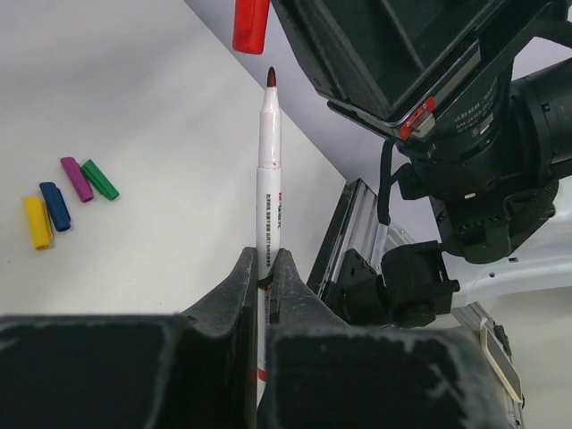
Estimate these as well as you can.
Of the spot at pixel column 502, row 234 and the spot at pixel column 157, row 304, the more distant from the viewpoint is the spot at pixel column 157, row 304.
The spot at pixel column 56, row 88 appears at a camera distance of 337 millimeters.
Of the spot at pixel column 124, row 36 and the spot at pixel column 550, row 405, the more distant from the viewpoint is the spot at pixel column 550, row 405.
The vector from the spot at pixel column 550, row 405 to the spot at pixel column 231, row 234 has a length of 859 millimeters.
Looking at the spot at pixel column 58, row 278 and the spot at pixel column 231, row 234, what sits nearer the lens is the spot at pixel column 58, row 278.
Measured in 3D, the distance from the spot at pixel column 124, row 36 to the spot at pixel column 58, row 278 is 318 millimeters.
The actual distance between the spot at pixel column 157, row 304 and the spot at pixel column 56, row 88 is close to 232 millimeters.
